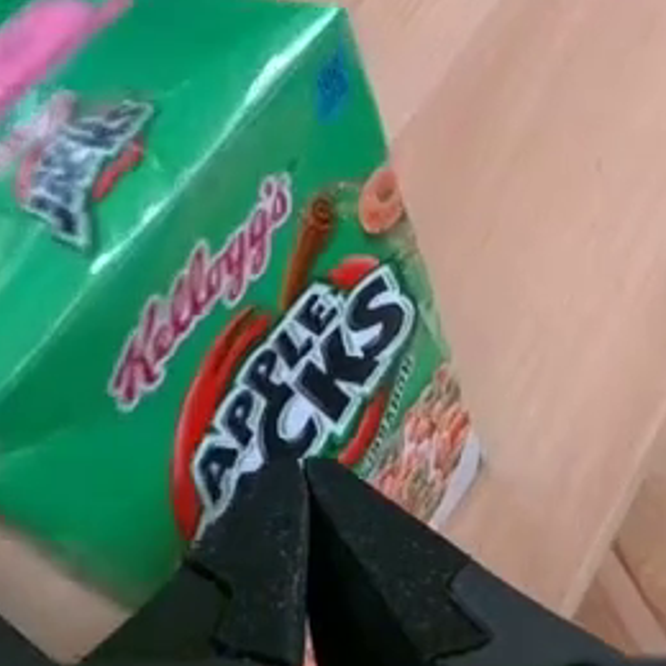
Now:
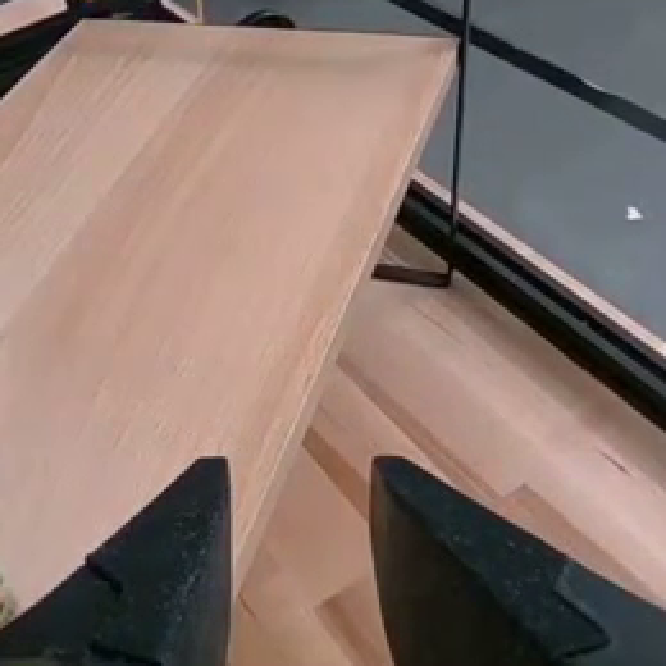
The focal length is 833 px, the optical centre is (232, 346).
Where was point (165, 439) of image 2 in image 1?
[592, 244]
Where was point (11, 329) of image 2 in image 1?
[408, 131]
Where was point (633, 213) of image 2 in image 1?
out of view
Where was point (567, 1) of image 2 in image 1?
out of view
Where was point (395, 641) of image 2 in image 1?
on the gripper
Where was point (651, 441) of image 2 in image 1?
out of view
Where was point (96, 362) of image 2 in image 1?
[505, 164]
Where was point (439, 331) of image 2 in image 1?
out of view
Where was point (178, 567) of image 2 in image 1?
on the gripper
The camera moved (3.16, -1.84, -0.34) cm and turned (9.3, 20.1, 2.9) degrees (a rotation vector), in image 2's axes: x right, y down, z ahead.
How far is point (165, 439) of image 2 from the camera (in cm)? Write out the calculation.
Same point in image 1: (592, 244)
Lens distortion: small
Corrected for the turn = (592, 244) rotated by (-9.3, -20.1, -2.9) degrees = (276, 374)
Parallax in x = 276 - 165 = 111 px
Pixels from centre = 276 - 232 = 44 px
Depth = (focal length * move right - pixels from centre * move ahead) / parallax = (833 * 3.16 - 44 * (-0.34)) / 111 = (2632.28 - (-14.96)) / 111 = 2647.24 / 111 = 23.8 cm
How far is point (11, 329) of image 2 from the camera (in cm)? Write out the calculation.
Same point in image 1: (408, 131)
Lens distortion: small
Corrected for the turn = (408, 131) rotated by (-9.3, -20.1, -2.9) degrees = (104, 272)
Parallax in x = 104 - 11 = 93 px
Pixels from centre = 104 - 232 = -128 px
Depth = (focal length * move right - pixels from centre * move ahead) / parallax = (833 * 3.16 - (-128) * (-0.34)) / 93 = (2632.28 - 43.52) / 93 = 2588.76 / 93 = 27.8 cm
